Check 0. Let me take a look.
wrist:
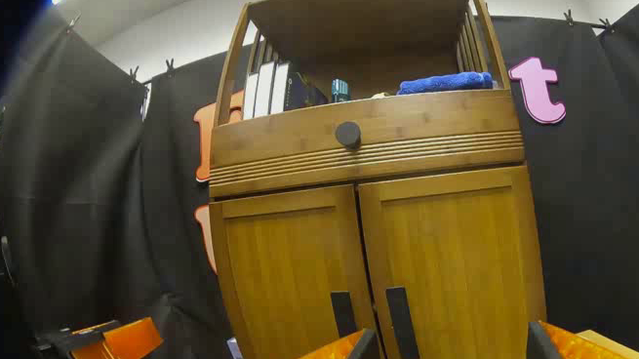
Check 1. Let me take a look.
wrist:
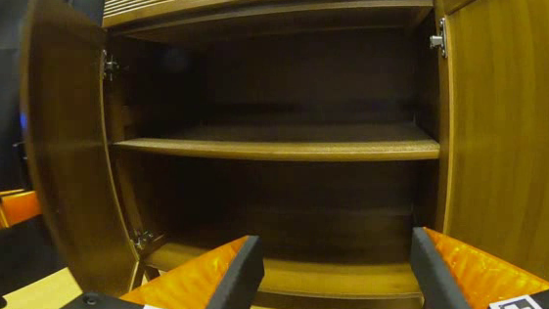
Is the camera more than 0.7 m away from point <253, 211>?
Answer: Yes
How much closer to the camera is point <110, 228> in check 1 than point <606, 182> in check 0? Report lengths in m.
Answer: 0.233 m
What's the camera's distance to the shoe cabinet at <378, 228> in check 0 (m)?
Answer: Approximately 0.479 m
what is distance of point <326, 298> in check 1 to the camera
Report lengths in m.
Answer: Approximately 0.581 m
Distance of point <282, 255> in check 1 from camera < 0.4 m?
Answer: No
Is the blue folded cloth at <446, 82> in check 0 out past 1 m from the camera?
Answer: No
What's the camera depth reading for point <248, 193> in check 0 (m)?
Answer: Approximately 0.557 m
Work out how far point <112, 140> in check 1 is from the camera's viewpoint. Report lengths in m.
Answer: Approximately 0.520 m
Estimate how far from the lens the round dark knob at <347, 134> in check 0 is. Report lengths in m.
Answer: Approximately 0.485 m
